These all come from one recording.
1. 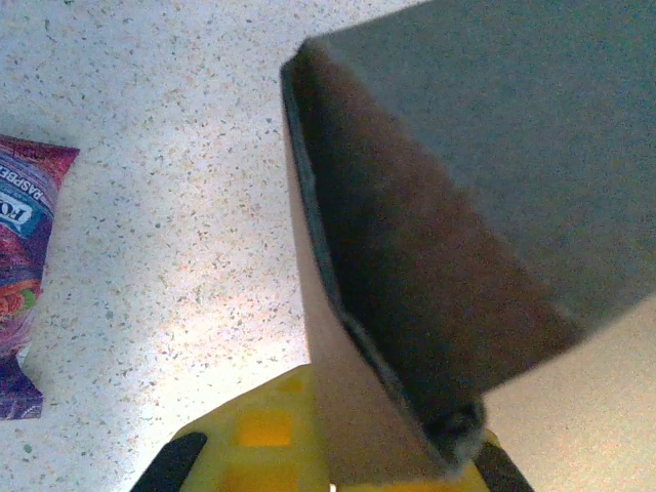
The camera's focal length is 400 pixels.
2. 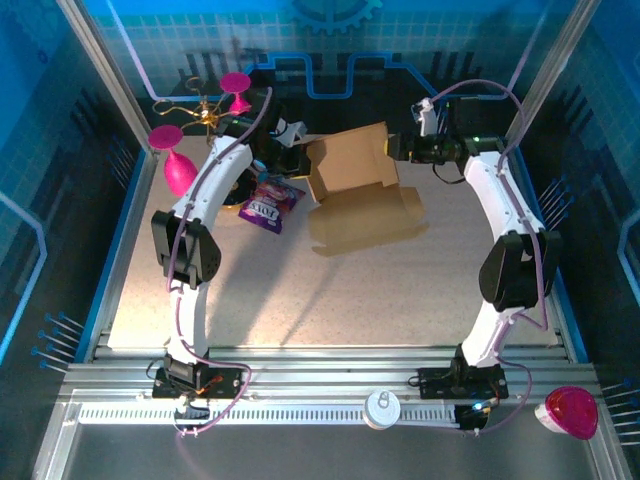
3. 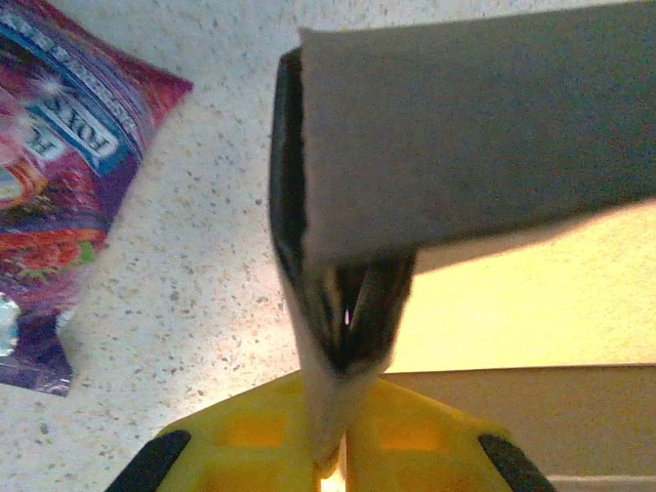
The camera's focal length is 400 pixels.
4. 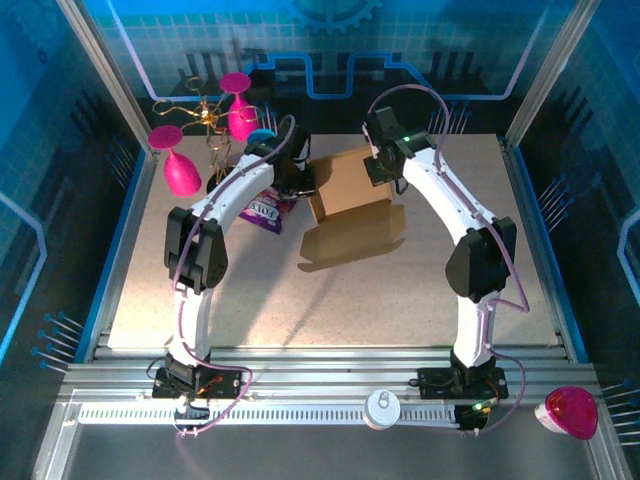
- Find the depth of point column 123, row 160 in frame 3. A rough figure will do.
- approx. 16 cm
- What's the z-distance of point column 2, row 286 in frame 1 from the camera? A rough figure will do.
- approx. 20 cm
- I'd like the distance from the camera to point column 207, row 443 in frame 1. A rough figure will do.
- approx. 6 cm
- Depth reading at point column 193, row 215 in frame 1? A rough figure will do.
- approx. 27 cm
